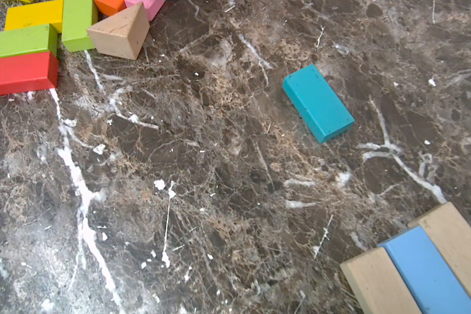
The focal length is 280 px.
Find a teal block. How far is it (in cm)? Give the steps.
Position in the image: (325, 115)
Edges: (296, 71), (338, 134)
Span in the image = sqrt((338 - 296)^2 + (134 - 71)^2) = 76 px
Physical span ≈ 6.2 cm
Depth = focal length * physical span / span in the image = 280 * 6.2 / 76 = 22.8 cm
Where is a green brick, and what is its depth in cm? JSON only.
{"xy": [33, 39], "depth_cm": 27.2}
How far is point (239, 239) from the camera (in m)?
0.22
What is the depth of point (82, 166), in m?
0.24
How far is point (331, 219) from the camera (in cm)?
21.8
